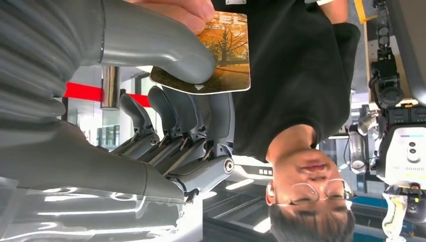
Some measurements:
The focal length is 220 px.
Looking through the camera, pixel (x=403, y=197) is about 120 cm away.
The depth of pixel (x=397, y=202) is 121 cm.
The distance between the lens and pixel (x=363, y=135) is 134 cm.
